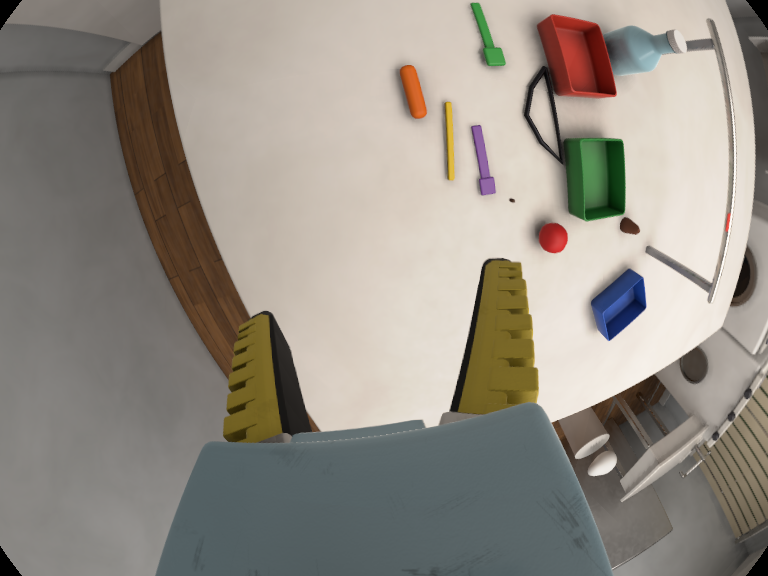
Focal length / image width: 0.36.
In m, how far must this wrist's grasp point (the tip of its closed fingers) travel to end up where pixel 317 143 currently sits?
0.370

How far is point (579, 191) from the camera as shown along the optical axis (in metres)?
0.388

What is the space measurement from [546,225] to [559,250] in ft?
0.168

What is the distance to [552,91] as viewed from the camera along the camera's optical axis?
33.7 cm

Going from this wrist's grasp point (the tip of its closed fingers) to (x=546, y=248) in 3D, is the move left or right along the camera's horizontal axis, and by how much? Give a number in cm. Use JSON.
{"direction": "right", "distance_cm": 29.6}

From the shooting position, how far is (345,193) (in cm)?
43.8

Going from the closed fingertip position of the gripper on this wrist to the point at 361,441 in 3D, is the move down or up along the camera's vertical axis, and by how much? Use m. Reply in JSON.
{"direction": "down", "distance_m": 0.018}

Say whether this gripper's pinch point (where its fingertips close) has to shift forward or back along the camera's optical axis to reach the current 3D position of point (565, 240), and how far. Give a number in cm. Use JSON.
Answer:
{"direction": "forward", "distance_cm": 28.2}

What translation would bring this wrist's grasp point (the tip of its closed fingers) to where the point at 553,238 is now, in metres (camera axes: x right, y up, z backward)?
(0.301, 0.098, -0.282)

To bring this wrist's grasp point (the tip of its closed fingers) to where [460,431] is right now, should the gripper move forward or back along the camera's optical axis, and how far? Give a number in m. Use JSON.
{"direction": "back", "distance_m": 0.096}

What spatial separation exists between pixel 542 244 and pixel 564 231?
49 mm

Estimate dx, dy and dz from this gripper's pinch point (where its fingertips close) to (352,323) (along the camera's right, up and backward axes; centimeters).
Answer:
(-6.0, -6.0, -41.4)

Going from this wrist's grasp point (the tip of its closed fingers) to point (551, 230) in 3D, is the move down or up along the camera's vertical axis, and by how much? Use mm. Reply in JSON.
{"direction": "up", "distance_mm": 113}

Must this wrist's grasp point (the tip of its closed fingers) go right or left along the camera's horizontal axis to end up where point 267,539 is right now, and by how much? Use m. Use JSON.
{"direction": "left", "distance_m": 0.016}

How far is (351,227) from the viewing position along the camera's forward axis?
465 mm

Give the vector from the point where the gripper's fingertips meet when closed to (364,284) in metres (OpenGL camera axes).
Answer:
(-0.033, 0.018, -0.375)

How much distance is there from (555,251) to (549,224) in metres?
0.050

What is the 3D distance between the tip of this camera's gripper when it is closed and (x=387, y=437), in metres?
0.094

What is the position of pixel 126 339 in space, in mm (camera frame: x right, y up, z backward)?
(-1246, -249, -925)

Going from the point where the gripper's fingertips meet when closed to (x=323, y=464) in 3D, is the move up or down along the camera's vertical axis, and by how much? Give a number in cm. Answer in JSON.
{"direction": "down", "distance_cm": 2.2}
